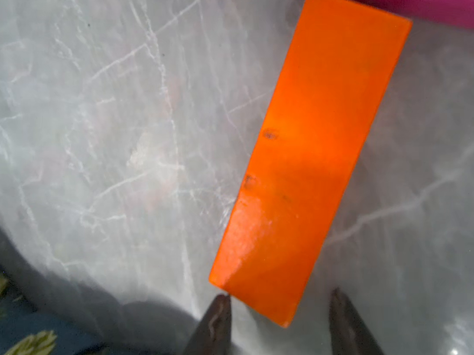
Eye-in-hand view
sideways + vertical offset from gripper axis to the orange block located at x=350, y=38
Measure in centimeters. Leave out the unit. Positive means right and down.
[+2, -8]
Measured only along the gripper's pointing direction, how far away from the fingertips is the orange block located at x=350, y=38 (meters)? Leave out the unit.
0.02
